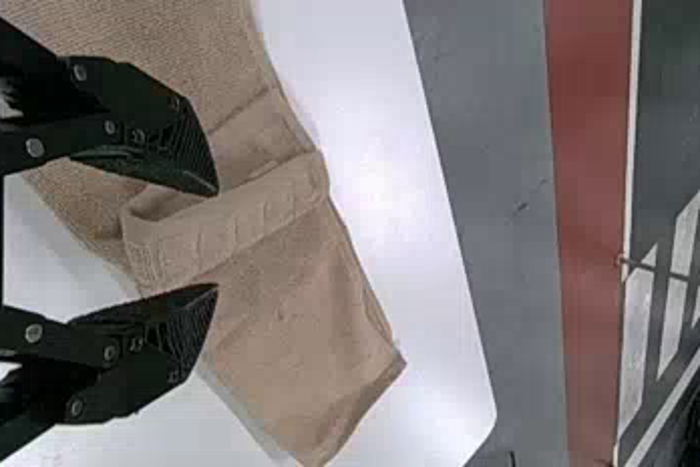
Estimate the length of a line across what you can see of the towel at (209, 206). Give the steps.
Physical span: about 17.5 cm
Edges: (103, 259), (318, 154)
Apparent span = sqrt((318 - 103)^2 + (259 - 154)^2) = 239 px
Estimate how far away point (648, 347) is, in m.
4.094
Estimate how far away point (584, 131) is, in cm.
228.5
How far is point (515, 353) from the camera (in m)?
2.474
